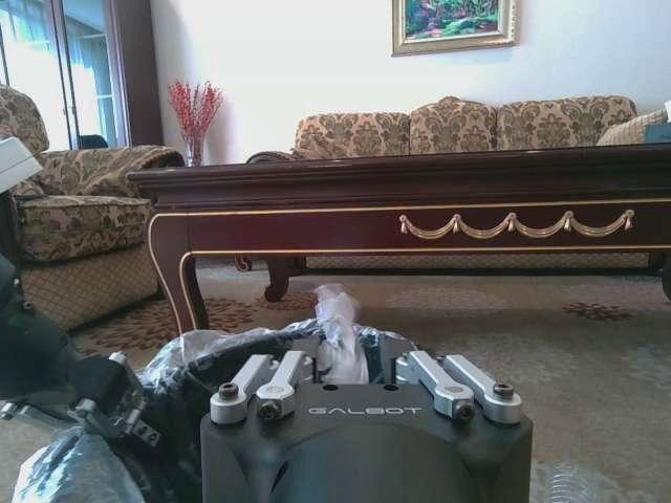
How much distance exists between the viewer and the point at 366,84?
9.305 feet

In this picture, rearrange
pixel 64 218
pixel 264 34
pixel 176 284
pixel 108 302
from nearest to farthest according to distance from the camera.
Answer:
pixel 176 284, pixel 64 218, pixel 108 302, pixel 264 34

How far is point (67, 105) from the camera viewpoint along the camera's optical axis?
282.4cm

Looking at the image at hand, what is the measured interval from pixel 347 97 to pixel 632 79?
1.79 metres

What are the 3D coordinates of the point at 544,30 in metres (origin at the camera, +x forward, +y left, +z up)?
(2.581, -1.360, 1.416)

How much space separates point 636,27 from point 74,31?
3.63 metres

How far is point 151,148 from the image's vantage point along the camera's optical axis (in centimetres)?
171.3

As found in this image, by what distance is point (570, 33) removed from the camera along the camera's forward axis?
2.56m

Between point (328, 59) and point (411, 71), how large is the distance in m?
0.58

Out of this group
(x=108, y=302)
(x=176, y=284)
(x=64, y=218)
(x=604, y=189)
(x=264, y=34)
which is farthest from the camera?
(x=264, y=34)

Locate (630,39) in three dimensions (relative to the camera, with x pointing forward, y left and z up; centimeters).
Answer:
(249.8, -184.1, 131.6)

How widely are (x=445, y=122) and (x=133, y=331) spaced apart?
6.805 ft

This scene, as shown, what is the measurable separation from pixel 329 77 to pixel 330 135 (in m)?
0.55

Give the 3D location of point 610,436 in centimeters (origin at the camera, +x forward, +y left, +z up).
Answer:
(70.7, -48.8, -31.9)

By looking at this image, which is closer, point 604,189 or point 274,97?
point 604,189

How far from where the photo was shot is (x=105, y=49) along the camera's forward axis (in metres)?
2.77

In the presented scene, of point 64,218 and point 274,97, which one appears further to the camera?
point 274,97

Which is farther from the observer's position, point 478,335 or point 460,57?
point 460,57

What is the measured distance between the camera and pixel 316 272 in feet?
7.18

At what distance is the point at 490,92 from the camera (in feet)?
8.85

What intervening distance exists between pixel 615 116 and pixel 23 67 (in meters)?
3.90

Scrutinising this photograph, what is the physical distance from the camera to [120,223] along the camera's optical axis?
1.38m

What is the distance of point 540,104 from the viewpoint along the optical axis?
94.70 inches
